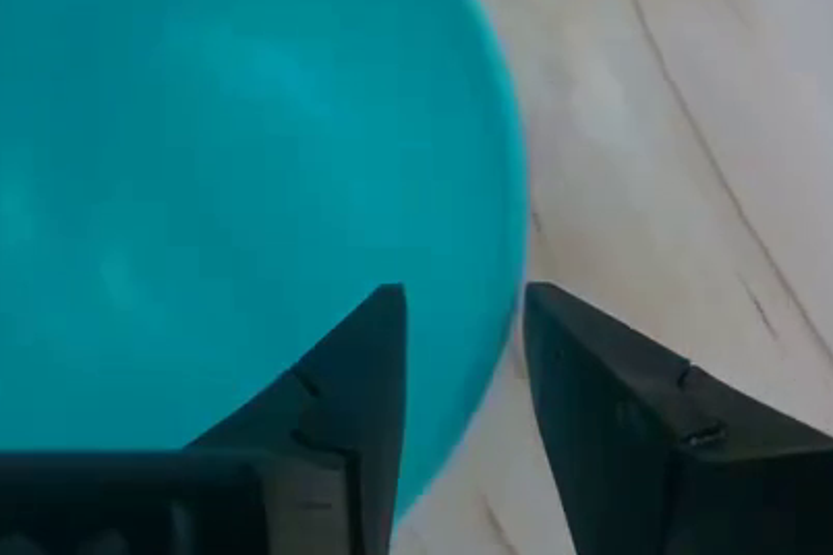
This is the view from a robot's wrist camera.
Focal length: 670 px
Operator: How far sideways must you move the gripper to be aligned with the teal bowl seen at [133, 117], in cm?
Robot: 8.1 cm left
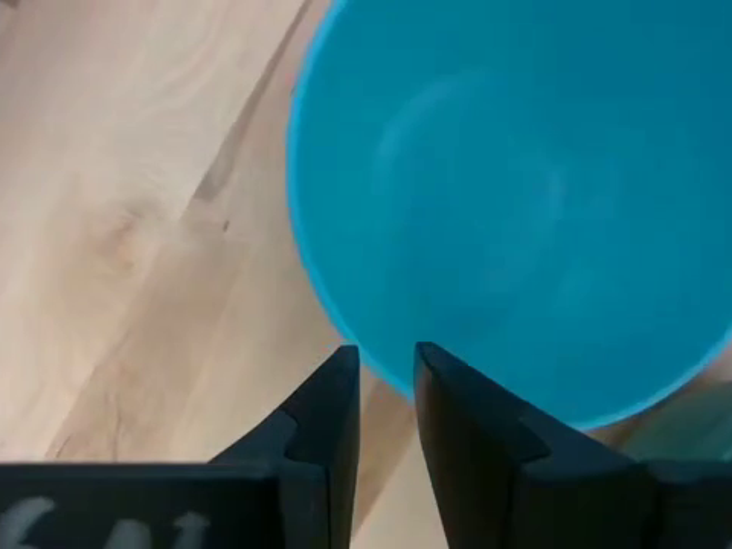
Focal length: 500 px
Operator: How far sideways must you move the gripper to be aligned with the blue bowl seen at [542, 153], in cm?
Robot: 7.2 cm right
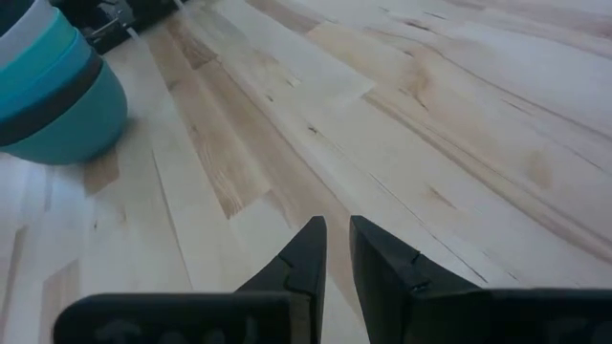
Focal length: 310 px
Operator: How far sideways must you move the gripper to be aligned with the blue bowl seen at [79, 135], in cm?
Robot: 25.8 cm left
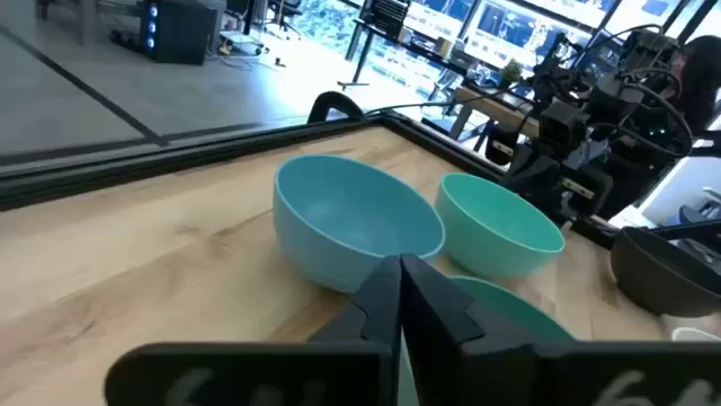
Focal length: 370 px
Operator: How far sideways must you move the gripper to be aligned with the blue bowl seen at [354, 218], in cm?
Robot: 2.1 cm left
